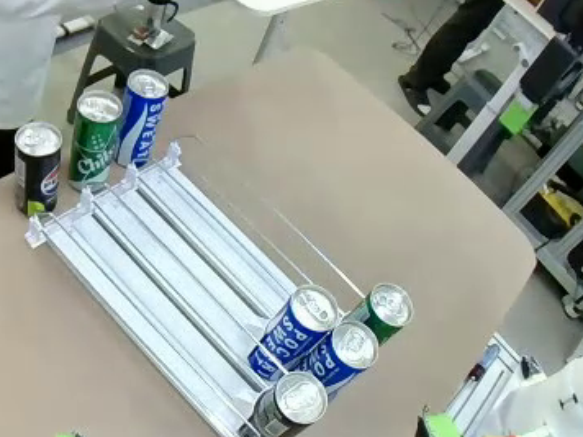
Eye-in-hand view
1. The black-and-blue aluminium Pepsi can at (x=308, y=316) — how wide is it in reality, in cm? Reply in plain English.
4.8 cm or so.
